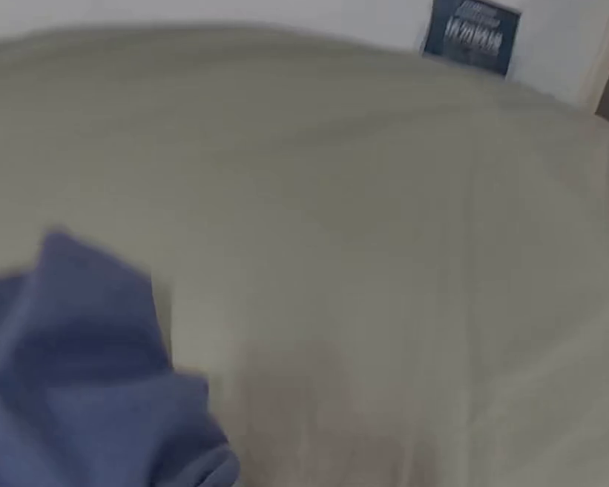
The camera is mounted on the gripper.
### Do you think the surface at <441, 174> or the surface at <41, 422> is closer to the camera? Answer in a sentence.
For the surface at <441, 174> versus the surface at <41, 422>, closer to the camera is the surface at <41, 422>.

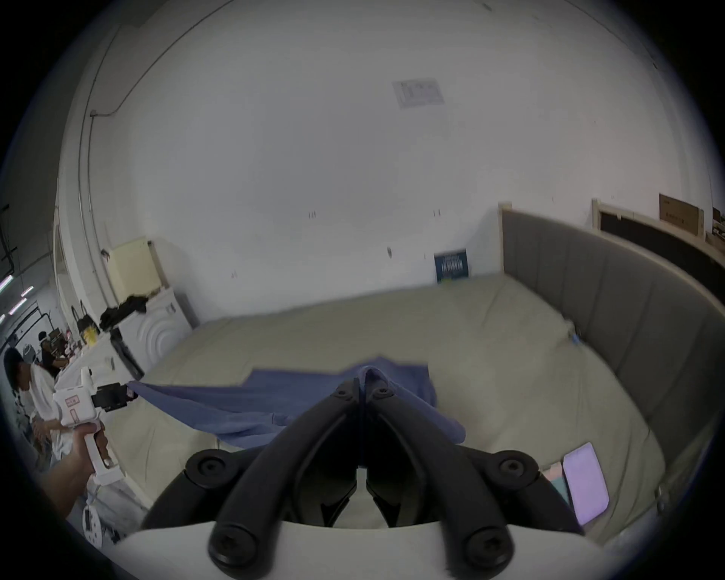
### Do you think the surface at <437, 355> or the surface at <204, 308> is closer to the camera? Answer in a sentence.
For the surface at <437, 355> versus the surface at <204, 308>, closer to the camera is the surface at <437, 355>.

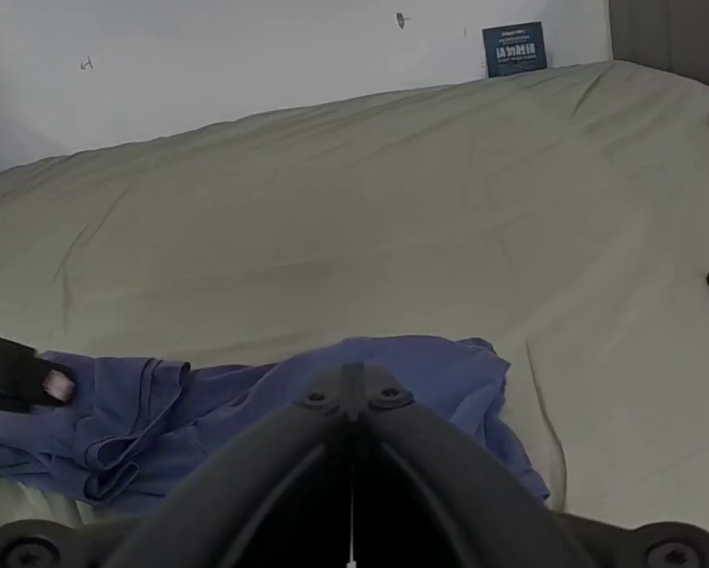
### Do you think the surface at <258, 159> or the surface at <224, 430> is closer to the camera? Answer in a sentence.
For the surface at <258, 159> versus the surface at <224, 430>, closer to the camera is the surface at <224, 430>.

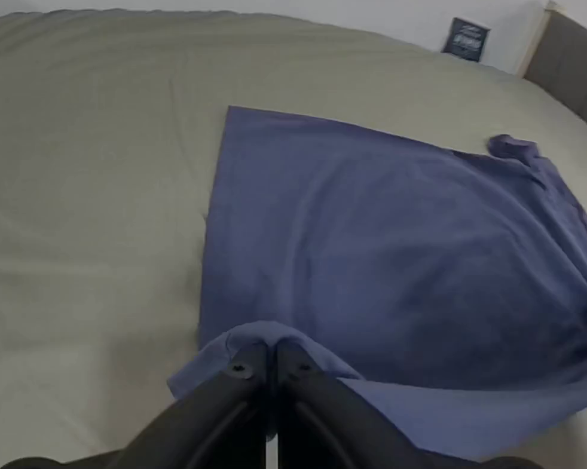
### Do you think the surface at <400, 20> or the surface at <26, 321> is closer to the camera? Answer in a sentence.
For the surface at <400, 20> versus the surface at <26, 321>, closer to the camera is the surface at <26, 321>.

